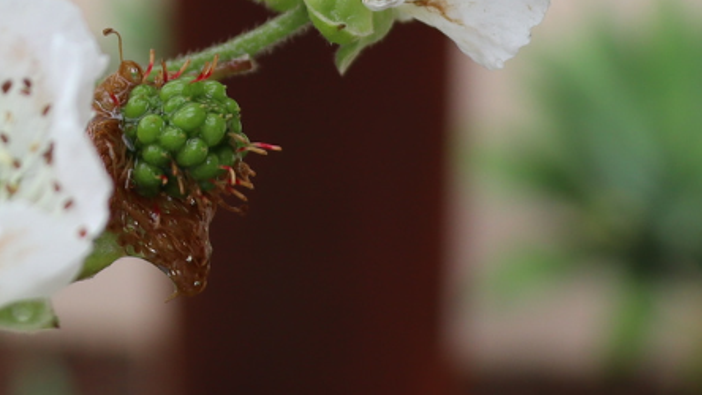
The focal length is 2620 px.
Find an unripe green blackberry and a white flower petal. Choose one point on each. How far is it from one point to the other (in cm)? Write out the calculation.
Unripe green blackberry: pixel (181, 135), depth: about 22.6 cm
White flower petal: pixel (11, 89), depth: about 21.8 cm
Gap across the image: about 1.5 cm
Depth gap = 22.6 - 21.8 = 0.8 cm
Straight-line distance = sqrt(gap across the image^2 + depth gap^2) = sqrt(1.5^2 + 0.8^2) = 1.7 cm
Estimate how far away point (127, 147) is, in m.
0.230
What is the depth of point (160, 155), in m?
0.227
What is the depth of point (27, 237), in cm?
19.6
